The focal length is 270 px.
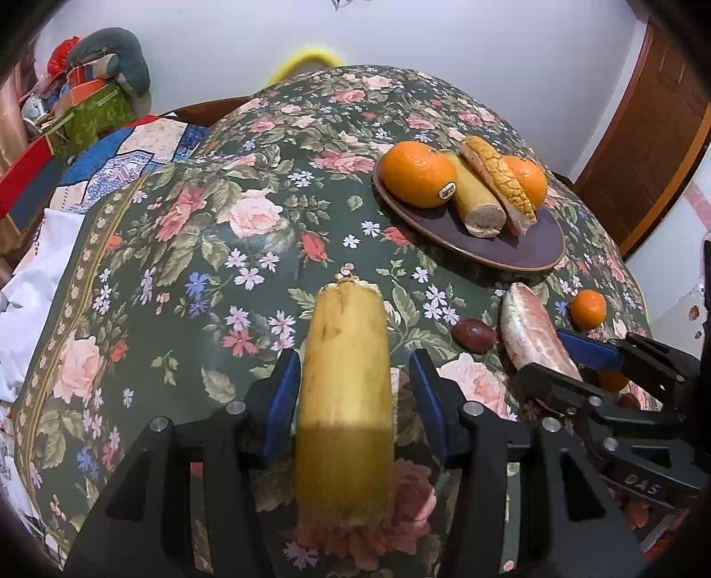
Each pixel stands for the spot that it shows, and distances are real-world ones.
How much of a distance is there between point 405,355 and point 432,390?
0.173 ft

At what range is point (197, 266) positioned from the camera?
0.137 metres

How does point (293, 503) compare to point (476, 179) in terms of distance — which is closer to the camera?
point (293, 503)

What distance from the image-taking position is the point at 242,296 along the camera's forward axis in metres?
0.133

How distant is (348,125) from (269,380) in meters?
0.334

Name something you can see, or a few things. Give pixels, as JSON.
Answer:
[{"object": "wooden door", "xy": [645, 134]}]

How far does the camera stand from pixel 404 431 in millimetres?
112

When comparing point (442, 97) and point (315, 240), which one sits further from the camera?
point (442, 97)

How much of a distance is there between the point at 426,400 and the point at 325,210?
0.148m

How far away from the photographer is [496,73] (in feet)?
3.400

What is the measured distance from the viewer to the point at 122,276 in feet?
0.524

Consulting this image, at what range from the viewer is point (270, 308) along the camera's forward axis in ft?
0.442

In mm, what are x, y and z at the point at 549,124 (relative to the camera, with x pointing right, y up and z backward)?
(1351, 1134, -1295)

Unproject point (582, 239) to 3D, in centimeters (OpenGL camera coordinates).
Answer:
(28.4, 5.9, -25.3)

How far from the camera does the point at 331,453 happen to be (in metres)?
0.081

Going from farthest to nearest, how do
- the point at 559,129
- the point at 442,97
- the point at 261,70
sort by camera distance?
the point at 559,129 > the point at 261,70 > the point at 442,97

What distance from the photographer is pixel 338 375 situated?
10.1 cm

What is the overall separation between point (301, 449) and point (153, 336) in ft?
0.335
